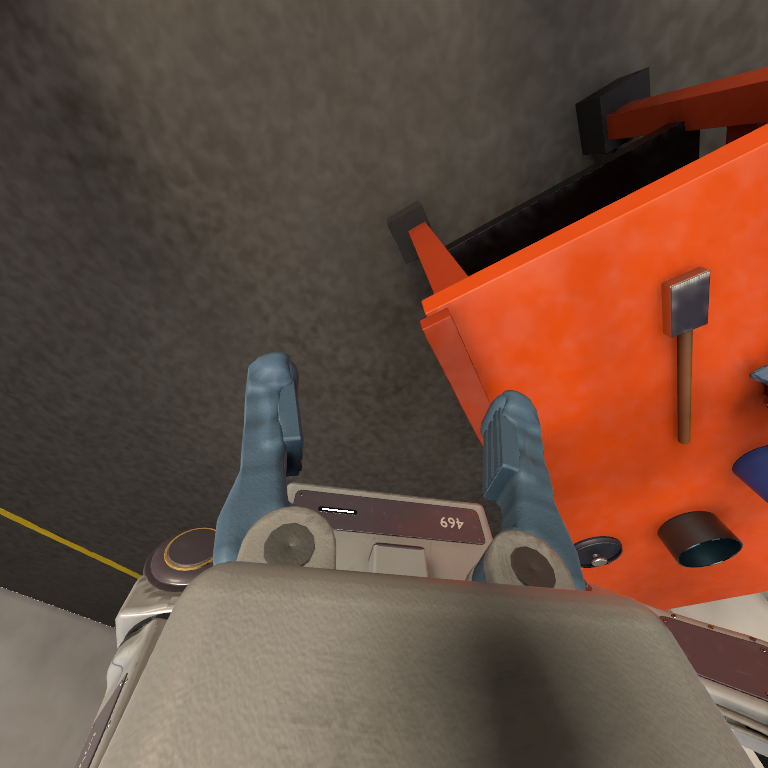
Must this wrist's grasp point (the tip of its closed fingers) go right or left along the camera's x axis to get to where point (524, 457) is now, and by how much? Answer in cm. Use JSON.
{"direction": "right", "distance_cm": 3.8}

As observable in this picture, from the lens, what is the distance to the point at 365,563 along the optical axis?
375mm

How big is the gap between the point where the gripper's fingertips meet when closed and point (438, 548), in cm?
36.0

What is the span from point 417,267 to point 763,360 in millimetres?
953

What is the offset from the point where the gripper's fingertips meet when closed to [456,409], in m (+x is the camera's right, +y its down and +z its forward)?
(0.367, 0.127, 1.488)

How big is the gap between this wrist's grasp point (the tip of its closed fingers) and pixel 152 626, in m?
0.322

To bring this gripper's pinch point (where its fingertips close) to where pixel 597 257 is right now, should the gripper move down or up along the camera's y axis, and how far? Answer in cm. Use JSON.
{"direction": "up", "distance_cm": 15.6}

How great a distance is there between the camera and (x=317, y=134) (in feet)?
3.204

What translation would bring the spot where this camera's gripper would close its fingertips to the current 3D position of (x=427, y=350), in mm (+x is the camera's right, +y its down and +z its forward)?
(191, -155, 1291)

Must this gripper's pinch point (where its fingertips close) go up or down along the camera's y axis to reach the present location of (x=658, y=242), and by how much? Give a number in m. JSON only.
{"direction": "up", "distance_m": 0.170}

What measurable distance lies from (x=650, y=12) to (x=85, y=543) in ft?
12.801

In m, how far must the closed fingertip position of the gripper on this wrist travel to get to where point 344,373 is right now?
1.371

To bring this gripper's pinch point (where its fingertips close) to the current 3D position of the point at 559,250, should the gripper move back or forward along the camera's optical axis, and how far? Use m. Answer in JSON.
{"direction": "forward", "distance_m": 0.251}

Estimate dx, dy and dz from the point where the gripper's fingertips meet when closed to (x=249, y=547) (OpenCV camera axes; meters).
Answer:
(-0.029, 0.026, -0.065)

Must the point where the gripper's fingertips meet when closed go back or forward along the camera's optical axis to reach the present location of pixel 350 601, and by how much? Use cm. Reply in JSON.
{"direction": "back", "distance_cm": 8.2}

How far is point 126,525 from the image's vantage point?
2.179 m

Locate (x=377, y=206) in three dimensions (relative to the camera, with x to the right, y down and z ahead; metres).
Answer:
(-0.023, -0.615, 1.089)

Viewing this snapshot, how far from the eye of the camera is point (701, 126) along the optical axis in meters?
0.627

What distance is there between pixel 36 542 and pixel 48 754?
6.203ft

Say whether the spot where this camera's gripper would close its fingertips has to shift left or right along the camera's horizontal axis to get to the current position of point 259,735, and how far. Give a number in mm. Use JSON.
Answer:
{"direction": "left", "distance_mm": 16}
